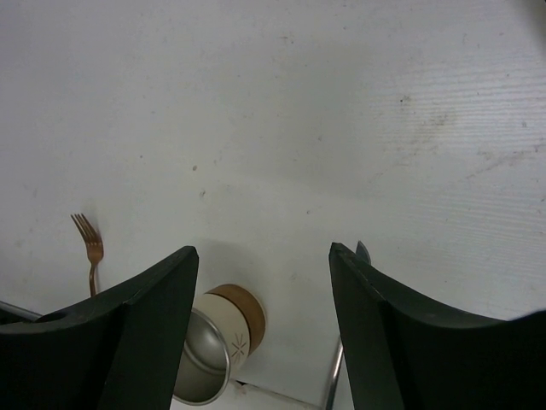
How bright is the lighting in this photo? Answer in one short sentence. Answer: The lighting is rather dim, and the white surface looks greyish.
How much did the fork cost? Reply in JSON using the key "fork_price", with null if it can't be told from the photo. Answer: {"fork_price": null}
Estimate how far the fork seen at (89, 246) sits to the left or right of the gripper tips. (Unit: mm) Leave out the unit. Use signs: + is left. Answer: +212
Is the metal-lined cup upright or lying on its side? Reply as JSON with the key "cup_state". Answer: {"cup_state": "lying on its side"}
